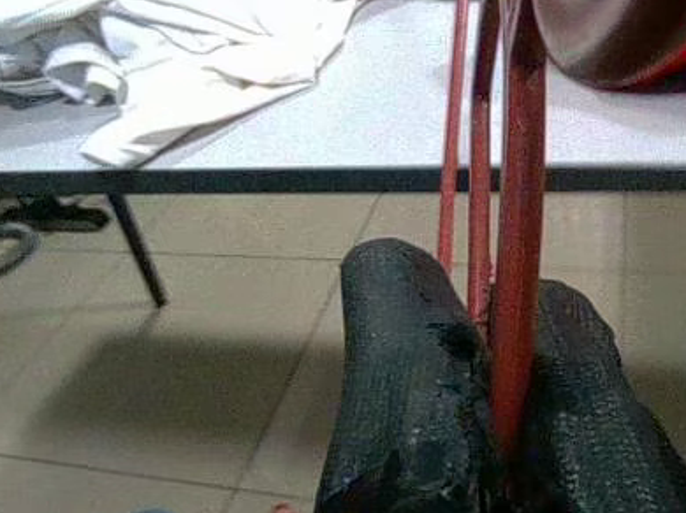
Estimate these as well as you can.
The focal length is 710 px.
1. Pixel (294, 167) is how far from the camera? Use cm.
Approximately 36.8 centimetres.
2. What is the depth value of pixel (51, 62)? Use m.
About 0.478 metres from the camera.
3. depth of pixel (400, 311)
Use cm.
Somewhere near 7.3 centimetres.
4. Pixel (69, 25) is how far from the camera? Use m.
Pixel (69, 25) sits about 0.477 metres away.
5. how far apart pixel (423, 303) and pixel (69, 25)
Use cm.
About 46.8 centimetres, straight-line.
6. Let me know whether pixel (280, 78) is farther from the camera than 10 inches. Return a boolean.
true
